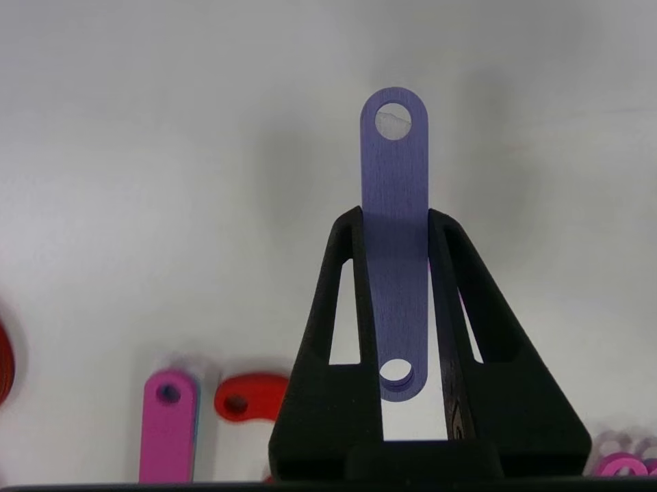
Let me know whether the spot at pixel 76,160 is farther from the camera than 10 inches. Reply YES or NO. NO
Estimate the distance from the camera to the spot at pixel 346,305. 7.0 inches
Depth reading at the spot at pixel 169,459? 7.4 inches
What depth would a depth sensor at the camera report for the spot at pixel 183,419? 7.2 inches
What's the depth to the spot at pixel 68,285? 7.3 inches
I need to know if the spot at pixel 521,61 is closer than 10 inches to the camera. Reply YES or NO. YES
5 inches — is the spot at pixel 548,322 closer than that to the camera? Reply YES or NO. NO
